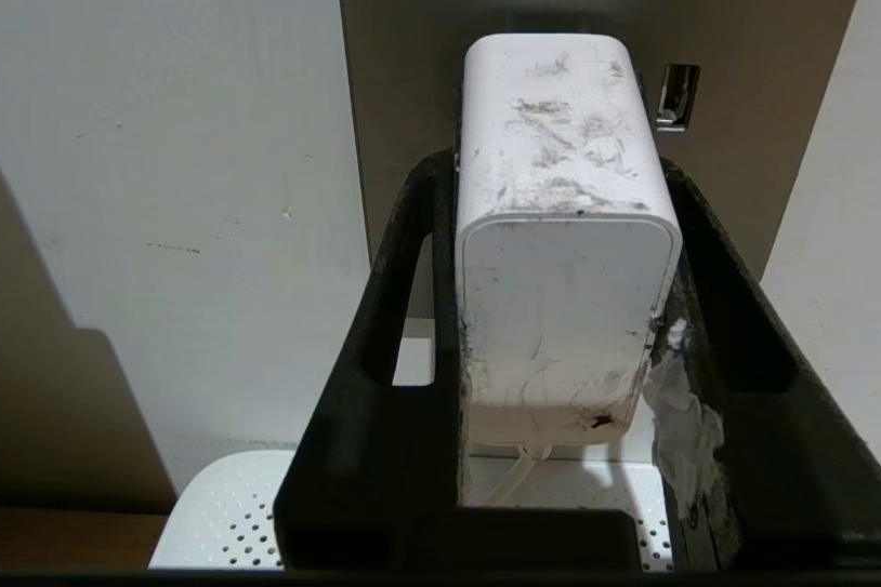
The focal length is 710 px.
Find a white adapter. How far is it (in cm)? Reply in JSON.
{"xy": [563, 241], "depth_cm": 9.3}
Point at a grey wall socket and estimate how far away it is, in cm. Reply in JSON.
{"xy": [768, 78], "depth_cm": 13.0}
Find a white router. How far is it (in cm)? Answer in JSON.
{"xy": [227, 517], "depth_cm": 21.1}
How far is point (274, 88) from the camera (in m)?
0.15
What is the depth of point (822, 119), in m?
0.14
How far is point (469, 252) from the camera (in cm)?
9.4
